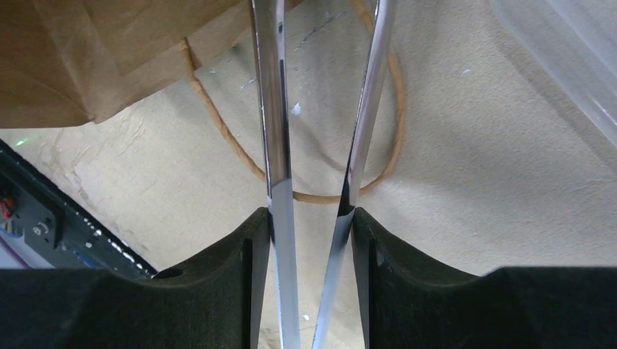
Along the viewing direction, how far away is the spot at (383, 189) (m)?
Approximately 0.168 m
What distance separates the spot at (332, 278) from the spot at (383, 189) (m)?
Approximately 0.055 m
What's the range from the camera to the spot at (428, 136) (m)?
Approximately 0.146 m
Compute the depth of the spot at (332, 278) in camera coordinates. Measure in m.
Approximately 0.168 m
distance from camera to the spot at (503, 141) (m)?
Approximately 0.135 m
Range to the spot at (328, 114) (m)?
Approximately 0.160 m
